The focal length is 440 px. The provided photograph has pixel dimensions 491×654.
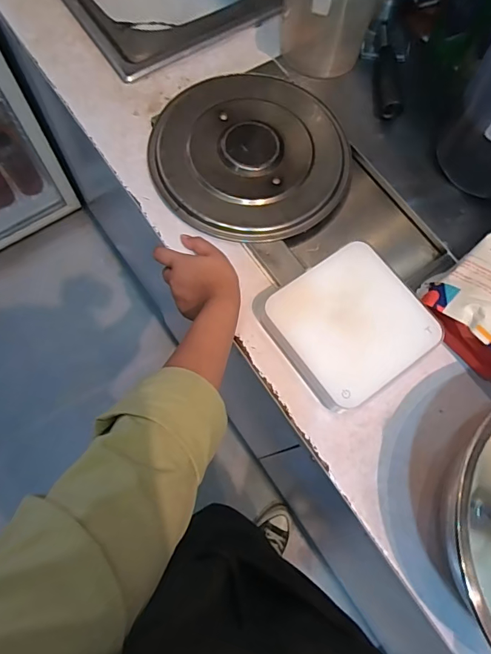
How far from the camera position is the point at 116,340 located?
59.47 inches

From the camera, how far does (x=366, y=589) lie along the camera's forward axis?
1.20m

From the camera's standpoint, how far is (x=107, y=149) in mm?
597

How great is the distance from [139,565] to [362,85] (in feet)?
2.23

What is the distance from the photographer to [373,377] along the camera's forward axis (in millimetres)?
477

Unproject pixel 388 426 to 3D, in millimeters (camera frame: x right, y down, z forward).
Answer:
(163, 114, 502)

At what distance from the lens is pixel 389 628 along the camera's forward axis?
1.16 m

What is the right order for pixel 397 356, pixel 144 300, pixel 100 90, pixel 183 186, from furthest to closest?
pixel 144 300, pixel 100 90, pixel 183 186, pixel 397 356

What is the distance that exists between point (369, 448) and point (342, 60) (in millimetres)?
555

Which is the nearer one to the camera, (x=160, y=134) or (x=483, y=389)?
(x=483, y=389)

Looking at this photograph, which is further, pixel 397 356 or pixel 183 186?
pixel 183 186

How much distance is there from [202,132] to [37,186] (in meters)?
1.10

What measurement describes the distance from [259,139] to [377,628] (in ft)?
4.12

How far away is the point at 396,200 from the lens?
59.5 centimetres

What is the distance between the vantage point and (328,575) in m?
1.23

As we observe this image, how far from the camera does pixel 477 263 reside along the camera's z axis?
1.662 feet

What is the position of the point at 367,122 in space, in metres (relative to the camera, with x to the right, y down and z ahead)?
(0.174, -0.294, 0.630)

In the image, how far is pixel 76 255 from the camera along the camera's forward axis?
1.58 meters

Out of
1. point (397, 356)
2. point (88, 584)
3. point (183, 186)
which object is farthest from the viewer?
point (183, 186)

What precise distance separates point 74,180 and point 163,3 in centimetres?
69.5

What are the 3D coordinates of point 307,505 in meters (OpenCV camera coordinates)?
(0.175, 0.507, 1.248)

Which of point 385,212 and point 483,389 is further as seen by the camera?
point 385,212

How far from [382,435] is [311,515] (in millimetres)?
859
